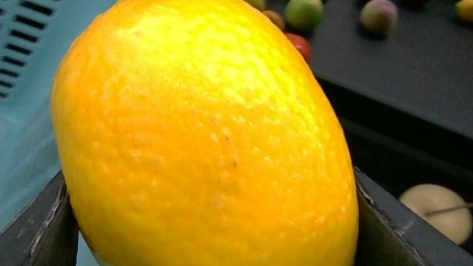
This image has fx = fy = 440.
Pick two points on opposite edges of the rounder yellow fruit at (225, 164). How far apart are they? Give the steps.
Actual size ≈ 5.5 cm
Endpoints: (62, 164), (350, 164)
Size in pixels = 350 - 62 = 288 px
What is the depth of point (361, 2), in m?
1.08
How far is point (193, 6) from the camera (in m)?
0.08
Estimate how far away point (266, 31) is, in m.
0.09
